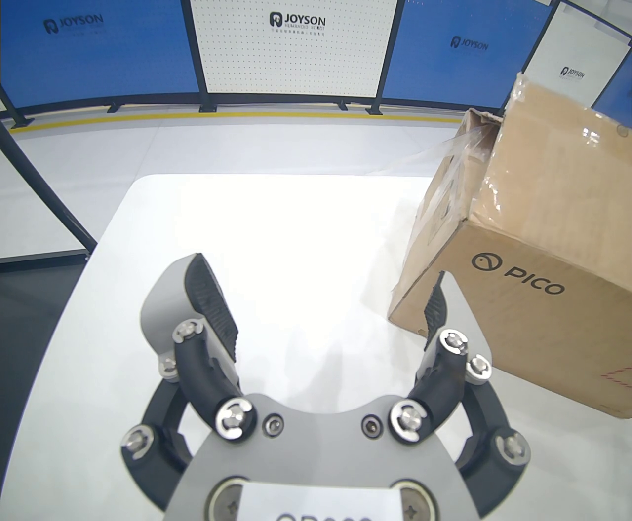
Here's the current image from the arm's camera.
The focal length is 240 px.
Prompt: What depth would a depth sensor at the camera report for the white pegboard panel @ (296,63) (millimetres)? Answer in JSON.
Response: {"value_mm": 1793}

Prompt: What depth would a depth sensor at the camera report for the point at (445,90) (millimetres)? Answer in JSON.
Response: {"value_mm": 2151}

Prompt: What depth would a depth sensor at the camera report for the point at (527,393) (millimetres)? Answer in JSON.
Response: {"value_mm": 240}

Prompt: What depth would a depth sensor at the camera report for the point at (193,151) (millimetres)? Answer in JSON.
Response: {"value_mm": 1494}

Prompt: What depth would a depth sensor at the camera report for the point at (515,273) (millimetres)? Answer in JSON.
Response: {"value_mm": 160}

